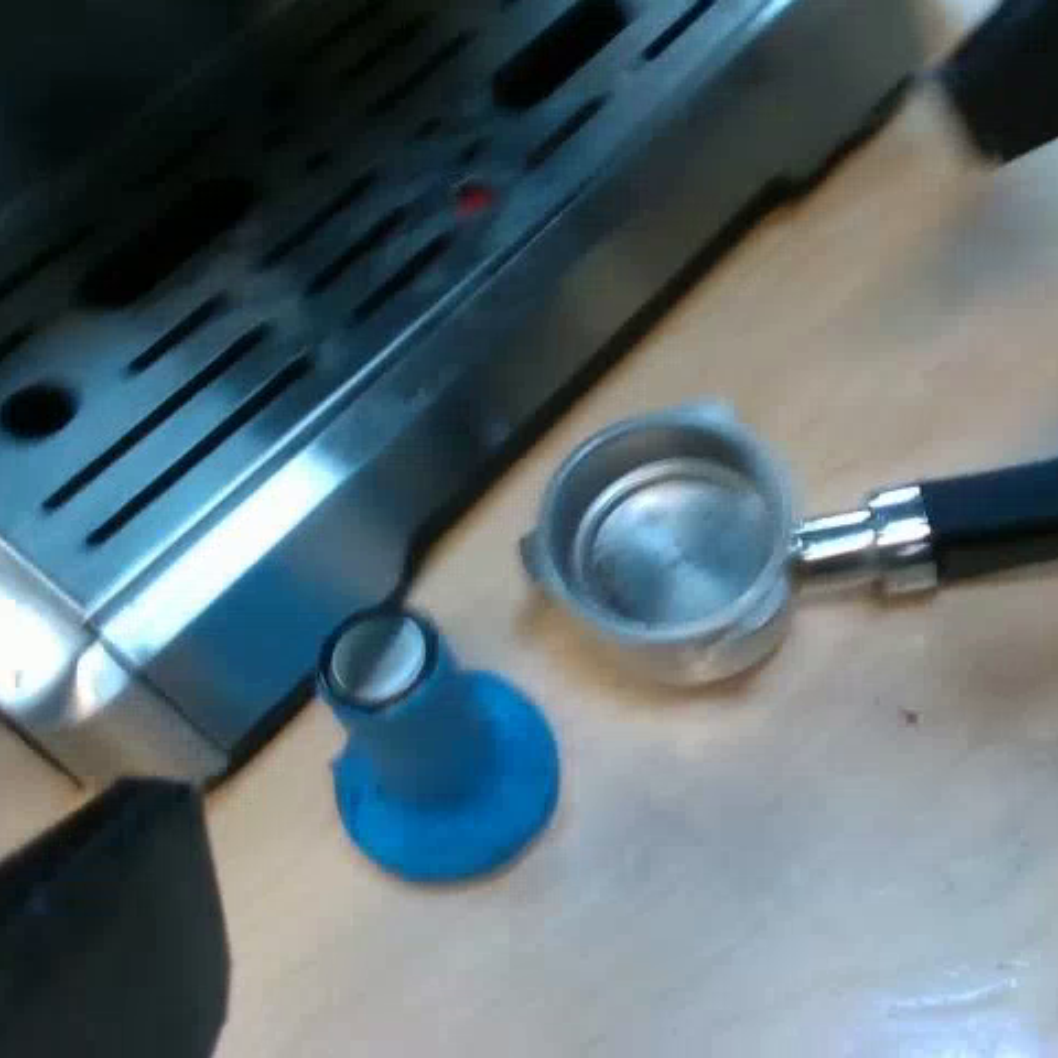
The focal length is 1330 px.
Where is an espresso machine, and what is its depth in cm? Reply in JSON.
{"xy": [342, 287], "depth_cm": 32.4}
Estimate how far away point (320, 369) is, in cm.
31.0
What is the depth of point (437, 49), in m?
0.37
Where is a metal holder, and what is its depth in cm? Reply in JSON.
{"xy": [675, 538], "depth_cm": 32.2}
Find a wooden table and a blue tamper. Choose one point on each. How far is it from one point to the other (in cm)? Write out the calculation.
Wooden table: pixel (871, 882), depth ≈ 29.6 cm
Blue tamper: pixel (441, 761), depth ≈ 27.4 cm
Offset across the image ≈ 9.6 cm
Depth offset = 29.6 − 27.4 = 2.2 cm
Total distance = √(offset across the image² + depth offset²) = √(9.6² + 2.2²) = 9.8 cm
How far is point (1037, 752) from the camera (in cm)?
30.8
